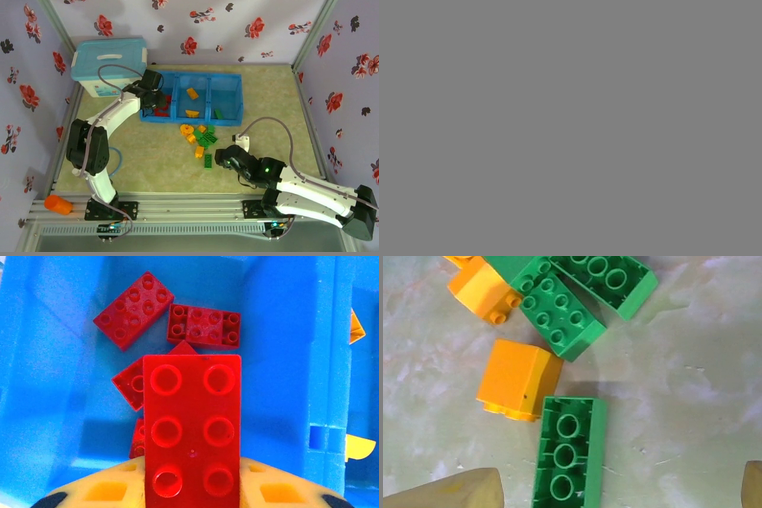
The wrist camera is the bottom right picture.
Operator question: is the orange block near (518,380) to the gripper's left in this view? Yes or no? Yes.
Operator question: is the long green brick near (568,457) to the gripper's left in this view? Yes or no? Yes.
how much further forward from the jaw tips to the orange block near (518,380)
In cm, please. 11.3 cm.
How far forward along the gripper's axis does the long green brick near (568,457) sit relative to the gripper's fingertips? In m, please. 0.091 m.
